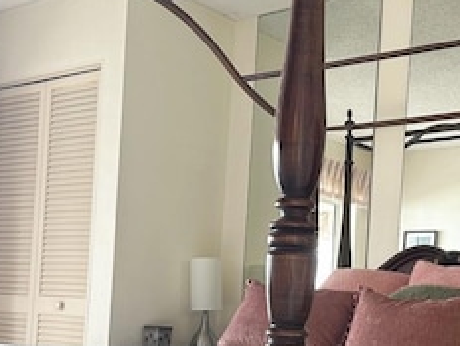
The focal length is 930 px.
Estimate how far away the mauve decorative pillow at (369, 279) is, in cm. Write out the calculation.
Edges: (327, 276), (407, 283)
True span: about 31.2 cm
Span in pixels = sqrt((407 - 327)^2 + (283 - 276)^2) = 80 px
Depth = focal length * true span / span in pixels = 930 * 31.2 / 80 = 362.7 cm
